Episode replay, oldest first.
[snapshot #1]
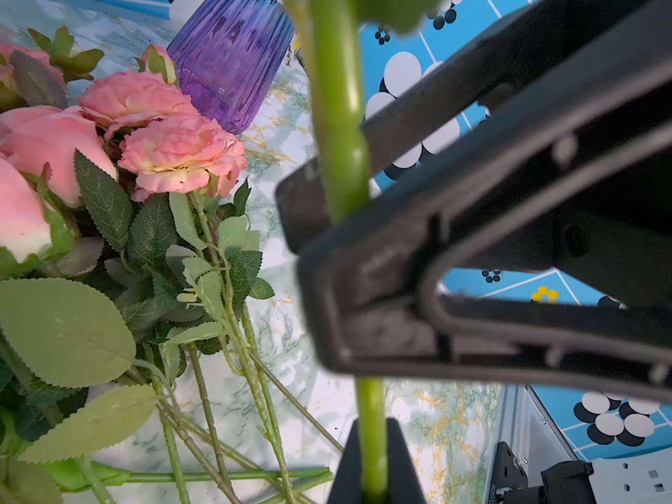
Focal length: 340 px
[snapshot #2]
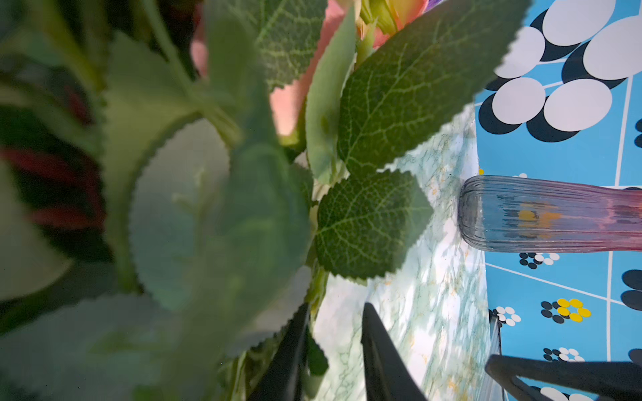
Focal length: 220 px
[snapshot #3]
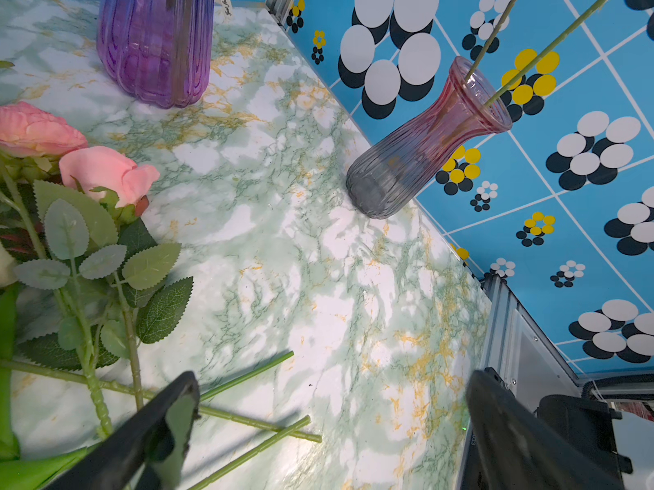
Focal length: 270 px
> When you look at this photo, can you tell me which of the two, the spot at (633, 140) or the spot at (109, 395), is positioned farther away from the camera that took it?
The spot at (633, 140) is the farther one.
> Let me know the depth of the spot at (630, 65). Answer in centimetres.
About 36 centimeters from the camera.
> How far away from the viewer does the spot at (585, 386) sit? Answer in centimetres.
About 61 centimeters.
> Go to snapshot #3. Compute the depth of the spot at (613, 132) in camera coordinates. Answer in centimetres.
Estimated at 40 centimeters.
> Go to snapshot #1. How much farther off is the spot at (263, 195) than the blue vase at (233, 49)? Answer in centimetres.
The spot at (263, 195) is 9 centimeters farther back.
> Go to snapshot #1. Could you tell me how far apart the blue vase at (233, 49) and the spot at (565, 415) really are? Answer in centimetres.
It's about 85 centimeters.
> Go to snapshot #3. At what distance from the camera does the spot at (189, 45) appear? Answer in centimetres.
The spot at (189, 45) sits about 27 centimeters away.
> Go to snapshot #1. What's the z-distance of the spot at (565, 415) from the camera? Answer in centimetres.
Approximately 68 centimeters.
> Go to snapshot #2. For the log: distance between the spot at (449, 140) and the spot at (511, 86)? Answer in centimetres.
Close to 26 centimeters.
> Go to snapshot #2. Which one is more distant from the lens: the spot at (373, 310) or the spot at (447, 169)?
The spot at (447, 169).
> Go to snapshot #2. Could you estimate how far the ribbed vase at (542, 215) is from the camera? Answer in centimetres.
It's about 27 centimeters away.
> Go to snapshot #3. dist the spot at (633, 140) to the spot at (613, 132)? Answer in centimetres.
Close to 3 centimeters.
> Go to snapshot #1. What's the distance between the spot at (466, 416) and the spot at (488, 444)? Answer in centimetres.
It's about 6 centimeters.
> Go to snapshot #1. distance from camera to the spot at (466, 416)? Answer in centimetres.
The spot at (466, 416) sits about 50 centimeters away.
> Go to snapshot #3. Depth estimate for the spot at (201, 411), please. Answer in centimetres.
Its depth is about 24 centimeters.
